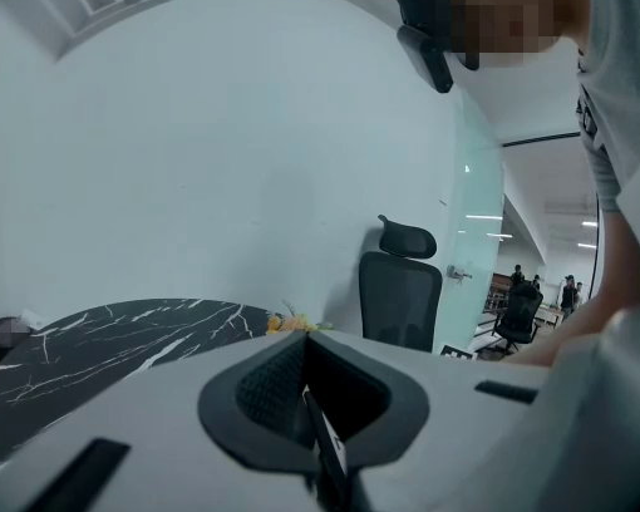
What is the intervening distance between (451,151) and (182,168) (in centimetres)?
152.7

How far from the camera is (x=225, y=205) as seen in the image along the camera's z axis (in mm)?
616

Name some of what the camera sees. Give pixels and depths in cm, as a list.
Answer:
- office chair (398, 290): 76.6 cm

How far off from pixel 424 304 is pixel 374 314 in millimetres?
336

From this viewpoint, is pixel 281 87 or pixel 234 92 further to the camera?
pixel 281 87

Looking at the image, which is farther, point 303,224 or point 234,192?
point 303,224

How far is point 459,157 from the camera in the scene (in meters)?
1.079

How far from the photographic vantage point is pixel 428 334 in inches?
31.82

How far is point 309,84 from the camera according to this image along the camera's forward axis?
24.91 inches

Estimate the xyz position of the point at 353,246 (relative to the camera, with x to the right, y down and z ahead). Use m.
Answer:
(0.151, -0.042, 0.853)

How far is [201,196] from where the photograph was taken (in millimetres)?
576

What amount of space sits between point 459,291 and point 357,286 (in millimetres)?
890

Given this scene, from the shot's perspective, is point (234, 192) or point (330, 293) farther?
point (330, 293)

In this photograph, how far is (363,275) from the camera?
664 millimetres

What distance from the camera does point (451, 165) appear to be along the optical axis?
105.4 centimetres

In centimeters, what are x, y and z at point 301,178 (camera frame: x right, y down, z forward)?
(-7.0, -30.6, 70.7)

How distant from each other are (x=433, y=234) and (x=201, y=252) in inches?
47.83

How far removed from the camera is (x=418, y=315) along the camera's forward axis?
0.812 meters
